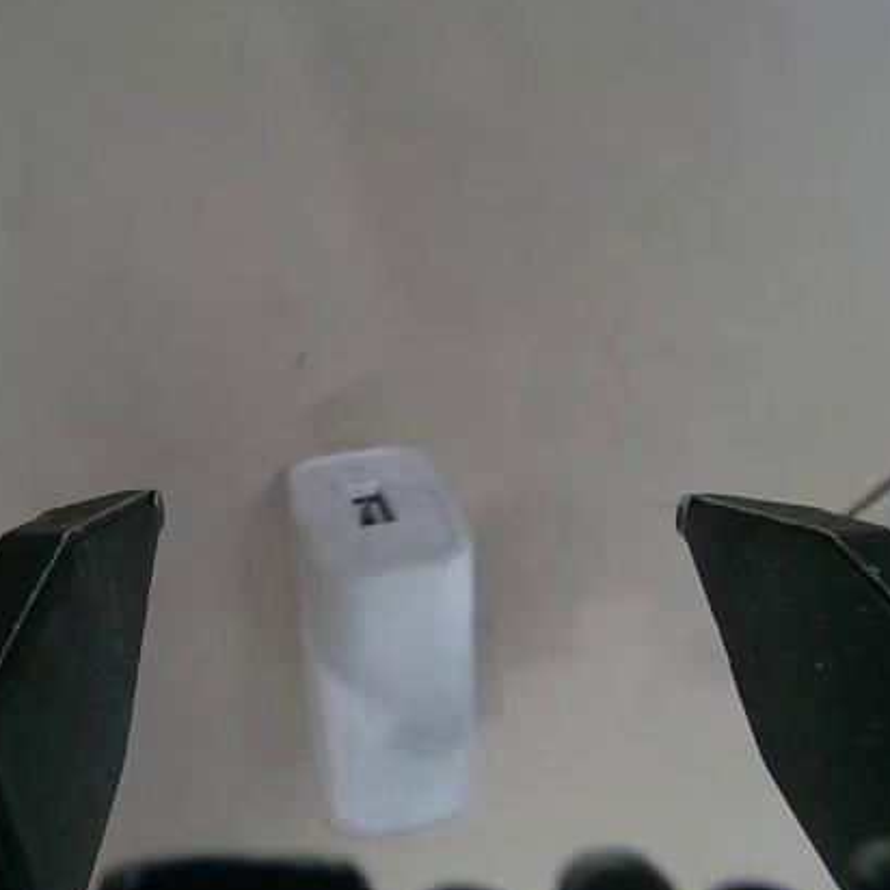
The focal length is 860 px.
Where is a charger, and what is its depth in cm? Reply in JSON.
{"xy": [385, 636], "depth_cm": 11.5}
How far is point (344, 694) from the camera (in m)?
0.12
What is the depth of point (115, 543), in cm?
8.9
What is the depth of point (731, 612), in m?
0.09
